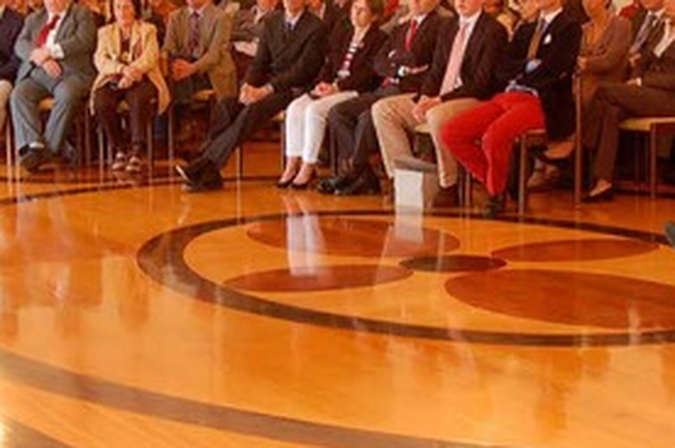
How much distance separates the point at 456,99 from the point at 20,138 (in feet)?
10.8

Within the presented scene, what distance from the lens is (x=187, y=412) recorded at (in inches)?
173

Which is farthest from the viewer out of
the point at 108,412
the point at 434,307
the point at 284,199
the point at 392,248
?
the point at 284,199

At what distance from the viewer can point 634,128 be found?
8.42 metres

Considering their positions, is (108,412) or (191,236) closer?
(108,412)

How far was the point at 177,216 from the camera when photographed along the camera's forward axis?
8016 mm

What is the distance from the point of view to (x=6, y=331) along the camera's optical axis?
5431 millimetres

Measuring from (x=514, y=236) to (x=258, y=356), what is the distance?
256 cm

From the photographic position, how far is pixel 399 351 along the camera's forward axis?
5.09 m

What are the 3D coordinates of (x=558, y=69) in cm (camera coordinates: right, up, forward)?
(118, 82, 807)

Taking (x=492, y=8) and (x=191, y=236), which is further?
(x=492, y=8)

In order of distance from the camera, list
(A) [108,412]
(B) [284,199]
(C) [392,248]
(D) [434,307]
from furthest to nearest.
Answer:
(B) [284,199], (C) [392,248], (D) [434,307], (A) [108,412]

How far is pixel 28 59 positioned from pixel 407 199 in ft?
11.0

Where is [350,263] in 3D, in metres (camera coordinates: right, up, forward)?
(0.06, -0.17, 6.67)

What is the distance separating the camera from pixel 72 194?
8927mm

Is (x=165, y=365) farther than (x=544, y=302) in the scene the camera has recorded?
No

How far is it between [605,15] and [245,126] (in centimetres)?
225

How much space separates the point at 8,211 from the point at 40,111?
2.00 meters

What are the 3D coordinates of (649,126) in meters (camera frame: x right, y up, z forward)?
(1.72, 0.54, 8.36)

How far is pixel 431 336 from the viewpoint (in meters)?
5.29

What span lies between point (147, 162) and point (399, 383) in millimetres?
5355

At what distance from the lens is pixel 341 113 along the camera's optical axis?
8.88 metres

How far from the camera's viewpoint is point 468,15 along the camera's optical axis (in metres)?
8.32
